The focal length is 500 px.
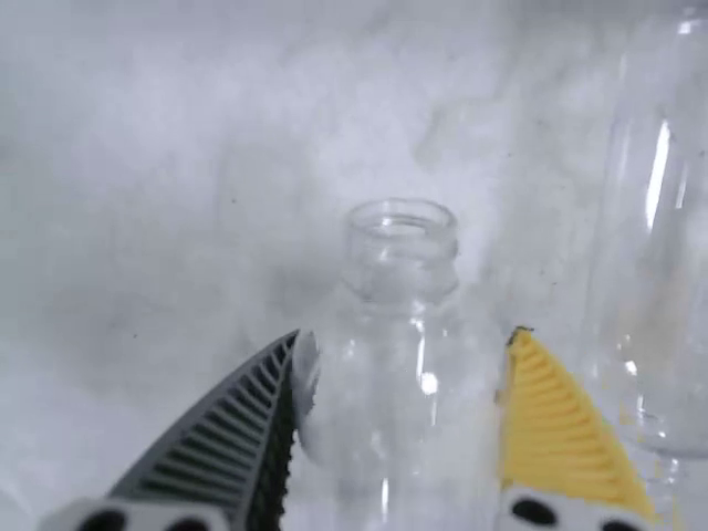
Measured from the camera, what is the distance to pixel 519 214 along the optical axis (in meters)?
0.138

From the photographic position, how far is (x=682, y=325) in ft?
0.486

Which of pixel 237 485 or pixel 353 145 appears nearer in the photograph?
pixel 237 485

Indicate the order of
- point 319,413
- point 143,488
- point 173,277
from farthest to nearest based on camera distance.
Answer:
1. point 173,277
2. point 319,413
3. point 143,488

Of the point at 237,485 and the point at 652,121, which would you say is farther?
the point at 652,121

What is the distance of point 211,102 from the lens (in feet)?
0.423

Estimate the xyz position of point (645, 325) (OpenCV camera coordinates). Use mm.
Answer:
(86, 18, 148)

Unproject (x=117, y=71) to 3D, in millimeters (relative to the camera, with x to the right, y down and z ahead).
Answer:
(-60, -49, 127)

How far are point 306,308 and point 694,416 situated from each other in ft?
0.416

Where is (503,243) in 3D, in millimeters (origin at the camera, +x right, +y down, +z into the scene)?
(42, -6, 140)

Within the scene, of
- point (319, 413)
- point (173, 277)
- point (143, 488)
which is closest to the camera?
point (143, 488)

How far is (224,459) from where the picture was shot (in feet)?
0.289

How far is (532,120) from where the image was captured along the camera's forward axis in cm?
13.1

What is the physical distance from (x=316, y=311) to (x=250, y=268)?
2.3 cm

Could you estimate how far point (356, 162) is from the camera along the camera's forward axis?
13.3 cm

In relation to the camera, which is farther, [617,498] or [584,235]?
[584,235]

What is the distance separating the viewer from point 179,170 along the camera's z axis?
0.134 metres

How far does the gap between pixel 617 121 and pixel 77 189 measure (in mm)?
144

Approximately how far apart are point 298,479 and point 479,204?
10.2 cm

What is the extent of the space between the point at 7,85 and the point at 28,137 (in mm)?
13

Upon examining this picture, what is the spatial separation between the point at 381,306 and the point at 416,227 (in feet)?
0.081

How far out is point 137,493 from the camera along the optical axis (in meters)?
0.079

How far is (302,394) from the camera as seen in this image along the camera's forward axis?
0.117 meters
